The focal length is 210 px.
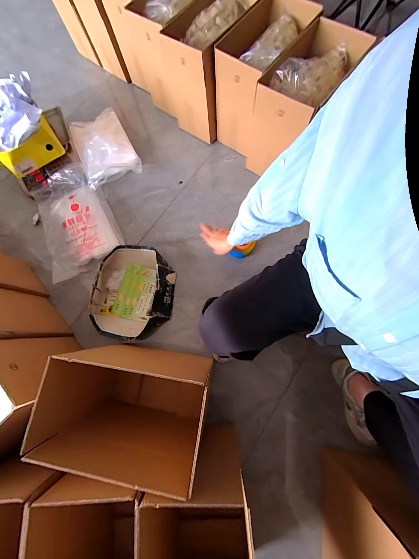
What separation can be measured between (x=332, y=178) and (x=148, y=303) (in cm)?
70.3

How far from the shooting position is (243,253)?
2.624ft

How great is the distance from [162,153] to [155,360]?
92.5cm

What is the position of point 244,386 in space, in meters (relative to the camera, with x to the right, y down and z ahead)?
(0.123, 0.377, 0.733)

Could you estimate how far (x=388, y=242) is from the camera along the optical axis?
0.203 m

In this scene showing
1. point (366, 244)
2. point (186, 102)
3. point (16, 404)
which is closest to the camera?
point (366, 244)

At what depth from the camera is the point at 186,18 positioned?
731mm

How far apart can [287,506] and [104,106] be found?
1842 millimetres

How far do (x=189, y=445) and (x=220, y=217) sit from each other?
791mm

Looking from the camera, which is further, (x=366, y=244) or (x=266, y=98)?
(x=266, y=98)

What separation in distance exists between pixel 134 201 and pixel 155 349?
0.640 meters

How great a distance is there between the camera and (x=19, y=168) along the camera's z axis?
805 mm

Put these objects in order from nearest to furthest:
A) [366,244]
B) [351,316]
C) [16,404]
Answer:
[366,244] < [351,316] < [16,404]

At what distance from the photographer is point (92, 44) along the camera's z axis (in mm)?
1024

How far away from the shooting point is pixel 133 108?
104.6 cm

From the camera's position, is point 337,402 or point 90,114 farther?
point 90,114

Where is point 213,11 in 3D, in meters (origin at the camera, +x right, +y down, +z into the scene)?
(0.015, -0.952, 0.736)

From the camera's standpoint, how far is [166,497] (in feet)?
1.246

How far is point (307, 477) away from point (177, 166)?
129.4cm

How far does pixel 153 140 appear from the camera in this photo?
101.4 cm

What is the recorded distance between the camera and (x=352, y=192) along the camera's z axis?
22.0cm

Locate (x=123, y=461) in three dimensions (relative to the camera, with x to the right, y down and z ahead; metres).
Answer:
(-0.186, 0.394, 0.448)

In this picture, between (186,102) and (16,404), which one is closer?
(16,404)
